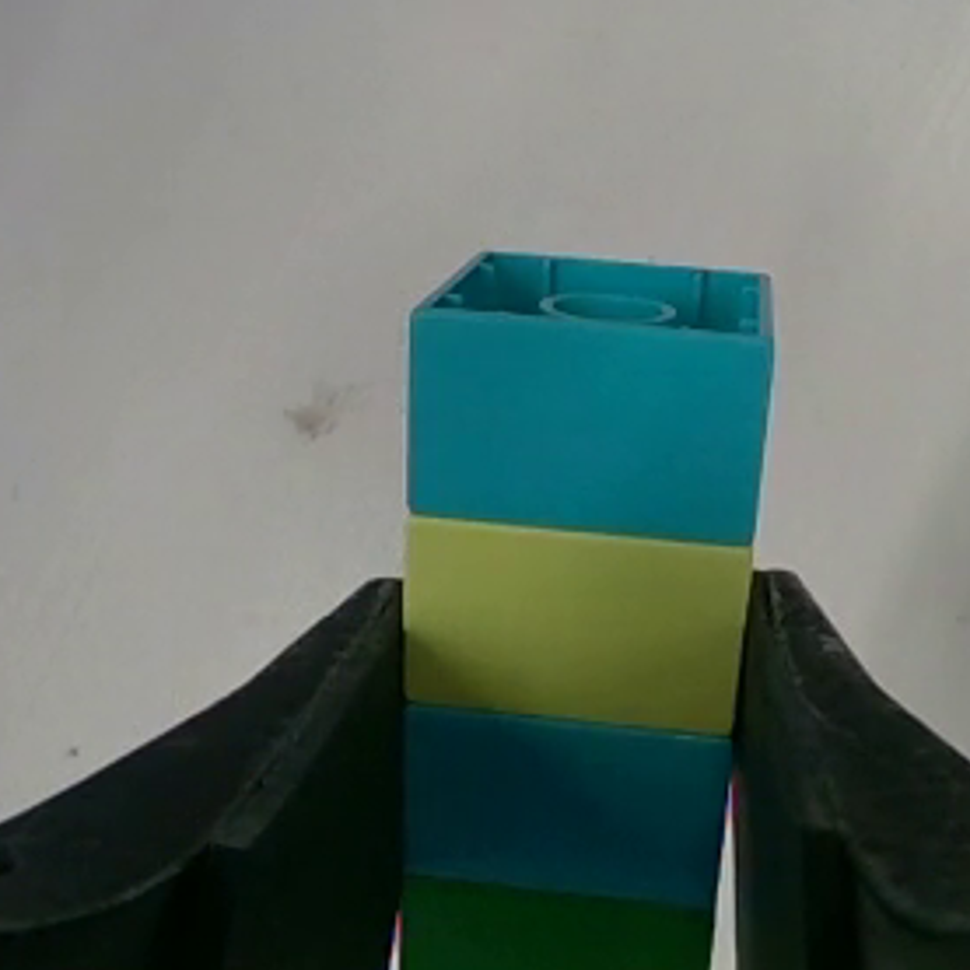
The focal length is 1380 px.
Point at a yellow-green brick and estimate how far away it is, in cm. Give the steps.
Pixel: (614, 628)
Opposite edges: (403, 609), (741, 642)
Size in pixels = sqrt((741 - 403)**2 + (642 - 609)**2) = 340 px
Real size ~ 3.1 cm
Depth = focal length * real size / size in pixels = 1380 * 3.1 / 340 = 12.6 cm
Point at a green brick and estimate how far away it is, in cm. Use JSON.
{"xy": [506, 968], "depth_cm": 13.7}
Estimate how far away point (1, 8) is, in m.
0.406
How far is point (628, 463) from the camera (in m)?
0.118
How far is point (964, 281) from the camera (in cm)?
35.2
